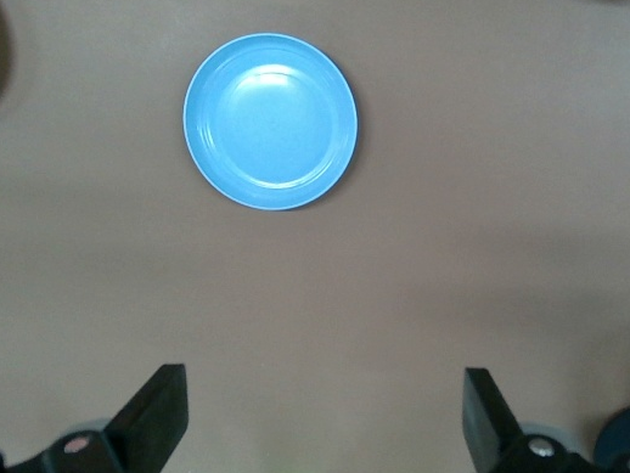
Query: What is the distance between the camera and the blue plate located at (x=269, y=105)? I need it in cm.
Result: 54.7 cm.
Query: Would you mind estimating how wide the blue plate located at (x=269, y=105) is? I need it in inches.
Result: 7.8 in.
